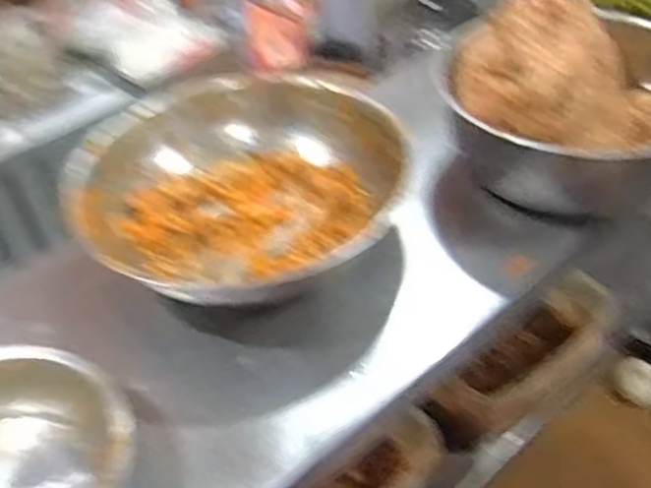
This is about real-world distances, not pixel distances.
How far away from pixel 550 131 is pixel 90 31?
5.627ft

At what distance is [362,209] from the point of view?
0.53 metres

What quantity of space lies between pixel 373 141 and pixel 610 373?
53.8 cm

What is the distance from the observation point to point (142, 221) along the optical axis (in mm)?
532

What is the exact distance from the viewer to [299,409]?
1.362 feet

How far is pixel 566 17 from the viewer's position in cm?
50.5

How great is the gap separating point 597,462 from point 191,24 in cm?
143.8

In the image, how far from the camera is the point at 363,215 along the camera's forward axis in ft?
1.70

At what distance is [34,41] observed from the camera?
1798mm

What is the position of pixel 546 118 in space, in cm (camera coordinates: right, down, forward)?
(15.9, -9.0, 47.2)

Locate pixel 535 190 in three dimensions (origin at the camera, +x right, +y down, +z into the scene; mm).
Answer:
(157, -40, 491)

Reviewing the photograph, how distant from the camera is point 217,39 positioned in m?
1.77

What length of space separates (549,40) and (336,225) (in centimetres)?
21.3

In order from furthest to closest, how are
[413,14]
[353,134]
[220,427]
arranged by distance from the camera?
[413,14] > [353,134] > [220,427]

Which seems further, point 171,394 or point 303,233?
point 303,233

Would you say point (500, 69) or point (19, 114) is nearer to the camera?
point (500, 69)

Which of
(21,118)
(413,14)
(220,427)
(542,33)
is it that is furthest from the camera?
(413,14)

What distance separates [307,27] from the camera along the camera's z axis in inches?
108.29

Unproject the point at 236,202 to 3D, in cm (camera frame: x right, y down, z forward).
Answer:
(-7.5, -3.5, 55.6)

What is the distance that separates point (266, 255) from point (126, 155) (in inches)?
6.37

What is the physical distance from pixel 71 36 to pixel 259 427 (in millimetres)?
1706

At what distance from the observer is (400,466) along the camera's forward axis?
2.006 ft

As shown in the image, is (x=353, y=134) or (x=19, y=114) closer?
(x=353, y=134)
